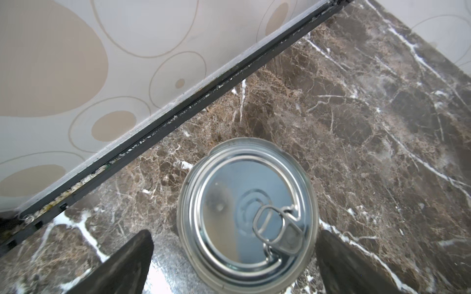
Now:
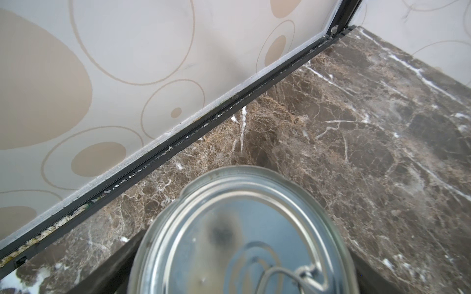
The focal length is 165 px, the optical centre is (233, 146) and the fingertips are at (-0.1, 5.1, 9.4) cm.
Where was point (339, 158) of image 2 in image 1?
[325, 129]
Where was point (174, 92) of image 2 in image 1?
[178, 64]
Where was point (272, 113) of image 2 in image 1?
[269, 87]
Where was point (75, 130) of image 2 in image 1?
[95, 99]
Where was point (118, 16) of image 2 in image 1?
out of view
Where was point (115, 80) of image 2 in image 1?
[128, 54]
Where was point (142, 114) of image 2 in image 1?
[150, 85]
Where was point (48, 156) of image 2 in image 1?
[74, 122]
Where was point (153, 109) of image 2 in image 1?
[159, 80]
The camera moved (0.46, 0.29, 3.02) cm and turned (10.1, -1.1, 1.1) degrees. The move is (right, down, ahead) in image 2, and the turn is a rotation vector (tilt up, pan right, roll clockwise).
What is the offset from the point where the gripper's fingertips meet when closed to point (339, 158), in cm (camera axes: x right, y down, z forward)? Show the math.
Match in image 1: (325, 129)
Lens distortion: small
With the camera's turn undone = (325, 129) rotated by (-10.1, 1.1, -1.1) degrees = (329, 156)
Disparity in x = 329 - 339 = -10 px
Pixels from centre = 329 - 233 = 96 px
Depth = (focal length · move right - pixels from centre · move ahead) / disparity = (165 · 0.46 - 96 · 3.02) / (-10) = (75.9 - 289.92) / (-10) = -214.02 / (-10) = 21.4 cm
Right of the camera ≈ 13.8 cm
Down from the camera ≈ 1.4 cm
Offset = (right, down, depth) - fingertips = (13.8, 1.4, 21.4) - (-0.1, 5.1, 9.4) = (13.9, -3.7, 12.0) cm
Would the fingertips close on that exact spot? no
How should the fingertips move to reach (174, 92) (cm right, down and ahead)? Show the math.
Match in image 1: (178, 64)
Lens distortion: small
With the camera's turn undone = (178, 64) rotated by (-10.1, 1.1, -1.1) degrees = (184, 99)
Disparity in x = 184 - 174 = 10 px
Pixels from centre = 184 - 233 = -49 px
Depth = (focal length · move right - pixels from centre · move ahead) / disparity = (165 · 0.46 - (-49) · 3.02) / 10 = (75.9 - (-147.98)) / 10 = 223.88 / 10 = 22.4 cm
Right of the camera ≈ -8.0 cm
Down from the camera ≈ -6.9 cm
Offset = (right, down, depth) - fingertips = (-8.0, -6.9, 22.4) - (-0.1, 5.1, 9.4) = (-7.9, -12.0, 13.0) cm
Would the fingertips close on that exact spot? no
